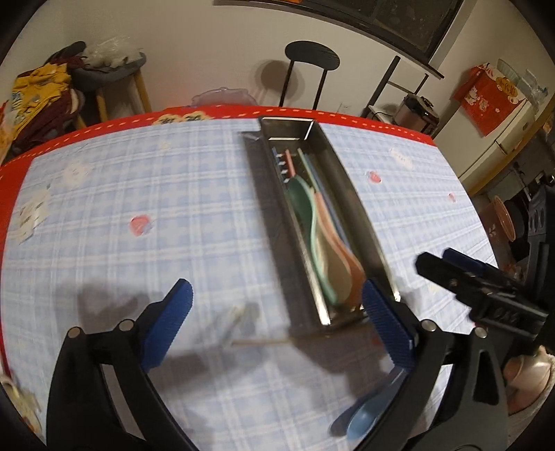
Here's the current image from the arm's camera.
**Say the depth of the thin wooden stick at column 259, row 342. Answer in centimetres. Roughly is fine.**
18 cm

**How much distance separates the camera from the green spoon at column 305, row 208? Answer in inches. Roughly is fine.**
9 in

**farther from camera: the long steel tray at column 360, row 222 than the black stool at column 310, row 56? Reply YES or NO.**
NO

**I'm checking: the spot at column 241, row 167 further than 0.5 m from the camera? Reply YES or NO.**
NO

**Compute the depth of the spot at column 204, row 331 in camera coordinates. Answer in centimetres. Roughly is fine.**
18 cm

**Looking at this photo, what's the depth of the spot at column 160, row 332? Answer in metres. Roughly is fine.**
0.07 m

